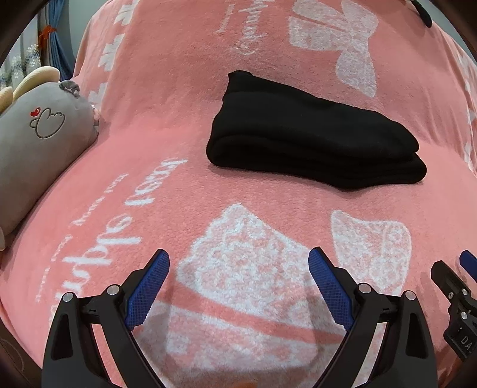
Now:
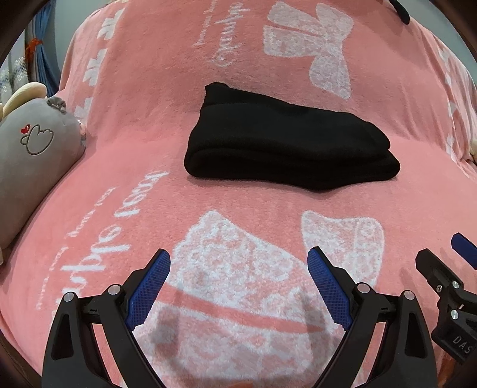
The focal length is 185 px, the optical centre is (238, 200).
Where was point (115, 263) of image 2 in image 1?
[122, 258]
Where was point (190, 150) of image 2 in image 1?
[213, 136]
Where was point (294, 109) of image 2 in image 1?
[320, 102]
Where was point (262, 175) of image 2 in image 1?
[290, 168]
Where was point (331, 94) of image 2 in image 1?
[357, 90]
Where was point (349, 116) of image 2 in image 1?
[375, 115]
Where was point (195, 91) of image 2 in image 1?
[215, 79]
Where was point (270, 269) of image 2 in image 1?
[299, 272]
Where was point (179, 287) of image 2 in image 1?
[196, 290]
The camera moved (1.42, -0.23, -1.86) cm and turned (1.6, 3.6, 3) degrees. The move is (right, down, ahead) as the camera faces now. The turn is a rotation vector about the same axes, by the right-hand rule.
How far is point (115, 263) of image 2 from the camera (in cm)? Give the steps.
In image 1: (122, 258)
Lens distortion: too large to triangulate
Depth ≈ 13.5 cm
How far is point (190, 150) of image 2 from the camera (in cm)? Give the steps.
In image 1: (213, 136)
Lens distortion: small
Without the rotation = (213, 136) rotated by (-1.6, -3.6, -3) degrees = (198, 143)
Parallax in x = 198 - 190 = 8 px, too small to triangulate
Depth ≈ 19.8 cm
